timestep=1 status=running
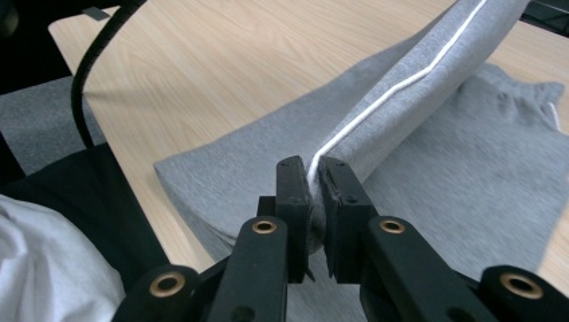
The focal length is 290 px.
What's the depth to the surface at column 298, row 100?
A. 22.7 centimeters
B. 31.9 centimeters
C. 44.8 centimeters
B. 31.9 centimeters
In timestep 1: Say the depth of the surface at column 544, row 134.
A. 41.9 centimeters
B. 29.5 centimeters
B. 29.5 centimeters
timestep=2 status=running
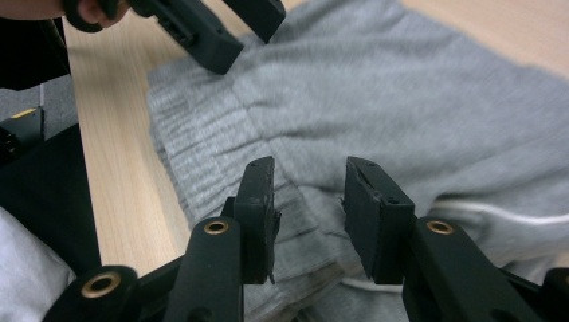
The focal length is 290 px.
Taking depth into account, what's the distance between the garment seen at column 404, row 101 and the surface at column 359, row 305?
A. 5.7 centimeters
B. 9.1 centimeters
B. 9.1 centimeters
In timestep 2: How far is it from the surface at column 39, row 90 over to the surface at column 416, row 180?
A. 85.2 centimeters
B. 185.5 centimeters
B. 185.5 centimeters
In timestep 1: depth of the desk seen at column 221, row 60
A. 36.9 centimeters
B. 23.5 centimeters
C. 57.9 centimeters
A. 36.9 centimeters
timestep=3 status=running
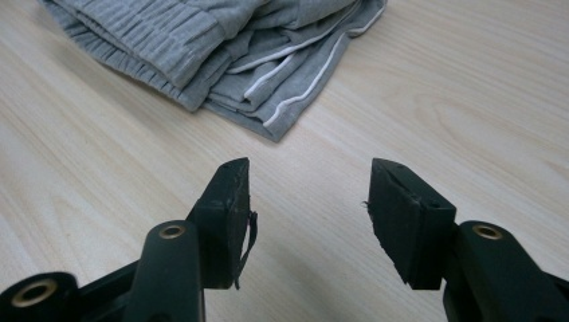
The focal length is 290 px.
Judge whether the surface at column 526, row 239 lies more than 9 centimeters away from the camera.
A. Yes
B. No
A. Yes
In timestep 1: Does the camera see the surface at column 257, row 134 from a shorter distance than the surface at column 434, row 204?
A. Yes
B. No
B. No
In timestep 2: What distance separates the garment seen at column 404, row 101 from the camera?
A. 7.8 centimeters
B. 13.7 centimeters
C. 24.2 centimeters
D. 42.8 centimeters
B. 13.7 centimeters
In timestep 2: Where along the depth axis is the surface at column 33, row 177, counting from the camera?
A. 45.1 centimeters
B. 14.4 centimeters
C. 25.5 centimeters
C. 25.5 centimeters
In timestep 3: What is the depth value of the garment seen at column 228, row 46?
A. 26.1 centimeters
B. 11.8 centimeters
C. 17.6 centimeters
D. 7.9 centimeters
C. 17.6 centimeters
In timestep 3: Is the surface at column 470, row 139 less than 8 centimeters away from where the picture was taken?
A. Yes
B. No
B. No
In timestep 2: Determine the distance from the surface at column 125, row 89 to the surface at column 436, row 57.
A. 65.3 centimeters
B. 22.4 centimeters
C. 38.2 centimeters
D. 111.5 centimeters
B. 22.4 centimeters
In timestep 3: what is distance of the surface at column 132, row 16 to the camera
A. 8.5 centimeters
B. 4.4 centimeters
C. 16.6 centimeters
C. 16.6 centimeters
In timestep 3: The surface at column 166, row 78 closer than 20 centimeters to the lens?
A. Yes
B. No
A. Yes
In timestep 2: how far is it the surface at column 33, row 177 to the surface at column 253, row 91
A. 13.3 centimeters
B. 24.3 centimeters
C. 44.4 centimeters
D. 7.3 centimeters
B. 24.3 centimeters
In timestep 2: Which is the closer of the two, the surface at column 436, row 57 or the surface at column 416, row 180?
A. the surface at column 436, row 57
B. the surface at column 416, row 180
B. the surface at column 416, row 180
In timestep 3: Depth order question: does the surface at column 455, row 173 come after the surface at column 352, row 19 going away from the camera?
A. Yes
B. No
B. No
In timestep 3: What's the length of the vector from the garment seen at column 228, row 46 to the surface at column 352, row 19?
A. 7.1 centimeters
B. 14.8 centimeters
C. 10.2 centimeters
C. 10.2 centimeters
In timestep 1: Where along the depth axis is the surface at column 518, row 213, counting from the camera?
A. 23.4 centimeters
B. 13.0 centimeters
A. 23.4 centimeters
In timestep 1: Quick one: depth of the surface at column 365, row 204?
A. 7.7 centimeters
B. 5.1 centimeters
A. 7.7 centimeters
